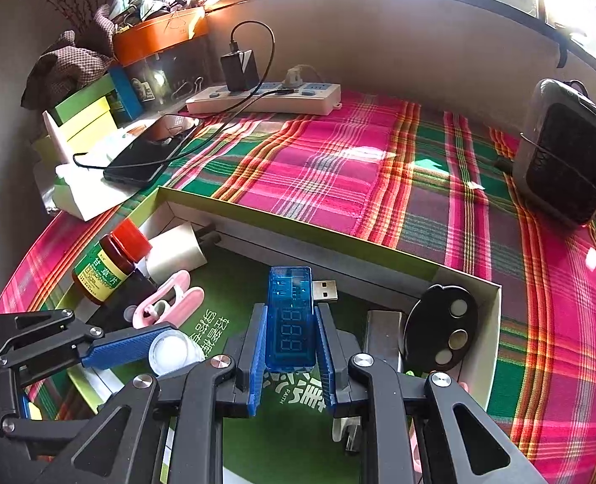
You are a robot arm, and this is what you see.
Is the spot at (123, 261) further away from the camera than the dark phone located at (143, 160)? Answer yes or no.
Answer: no
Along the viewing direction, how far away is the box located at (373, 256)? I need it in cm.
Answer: It's about 13.0 cm away.
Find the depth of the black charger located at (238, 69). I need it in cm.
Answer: 31.8 cm.
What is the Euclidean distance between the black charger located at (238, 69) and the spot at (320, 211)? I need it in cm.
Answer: About 28.7 cm apart.
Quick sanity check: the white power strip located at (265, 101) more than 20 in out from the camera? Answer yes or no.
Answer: no
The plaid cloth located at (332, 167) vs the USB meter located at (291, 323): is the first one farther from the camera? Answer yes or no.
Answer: yes
